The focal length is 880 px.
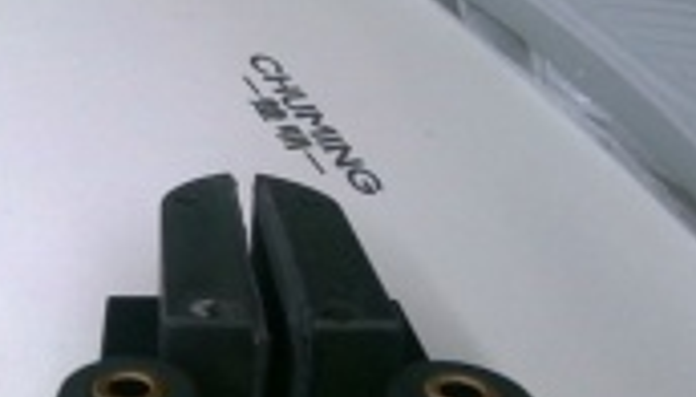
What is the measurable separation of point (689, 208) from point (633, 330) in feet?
0.170

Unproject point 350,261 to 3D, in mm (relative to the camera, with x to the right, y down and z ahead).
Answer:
(0, 6, 89)

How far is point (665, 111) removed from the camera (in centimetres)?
18.5

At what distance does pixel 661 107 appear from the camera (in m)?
0.185

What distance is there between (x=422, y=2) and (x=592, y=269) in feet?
0.273

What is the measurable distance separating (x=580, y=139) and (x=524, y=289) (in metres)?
0.059

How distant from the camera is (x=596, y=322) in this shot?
0.141m

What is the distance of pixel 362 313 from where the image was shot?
3.12 inches

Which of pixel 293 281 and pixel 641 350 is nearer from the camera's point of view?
pixel 293 281

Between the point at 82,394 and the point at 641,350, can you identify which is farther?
the point at 641,350

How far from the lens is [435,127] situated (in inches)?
6.95

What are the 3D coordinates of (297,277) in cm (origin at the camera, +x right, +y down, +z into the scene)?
(-0.5, 0.7, 8.5)

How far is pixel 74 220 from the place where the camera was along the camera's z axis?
12.0cm

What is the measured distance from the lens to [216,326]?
0.076m

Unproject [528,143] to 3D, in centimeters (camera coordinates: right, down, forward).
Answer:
(3.4, -1.1, 18.4)

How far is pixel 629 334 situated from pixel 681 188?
0.054 m

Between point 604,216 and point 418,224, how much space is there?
0.044 metres

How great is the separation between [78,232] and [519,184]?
88 millimetres

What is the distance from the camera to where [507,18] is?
0.207 meters

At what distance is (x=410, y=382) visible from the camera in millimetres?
75
